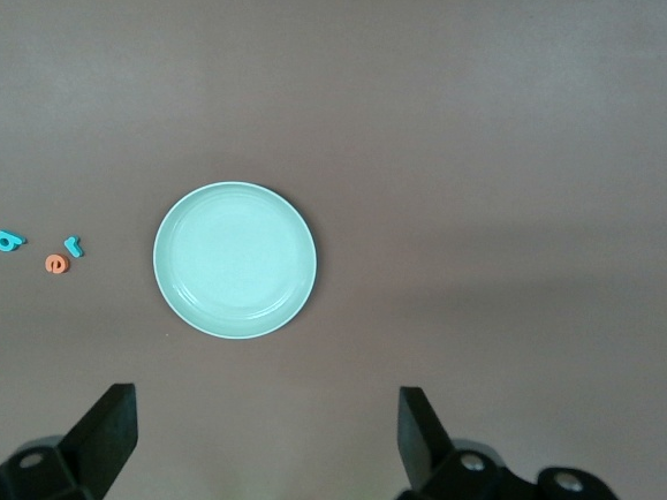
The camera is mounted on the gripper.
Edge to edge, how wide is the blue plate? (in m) 0.198
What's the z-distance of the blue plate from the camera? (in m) 0.560
